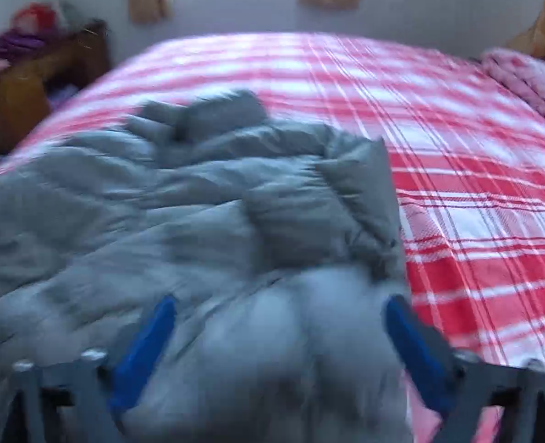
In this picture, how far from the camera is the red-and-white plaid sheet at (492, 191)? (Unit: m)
0.263 metres
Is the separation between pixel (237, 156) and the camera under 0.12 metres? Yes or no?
No
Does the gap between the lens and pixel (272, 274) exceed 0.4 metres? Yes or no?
No
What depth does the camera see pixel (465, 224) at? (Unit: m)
0.230 metres
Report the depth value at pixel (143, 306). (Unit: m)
0.156 metres
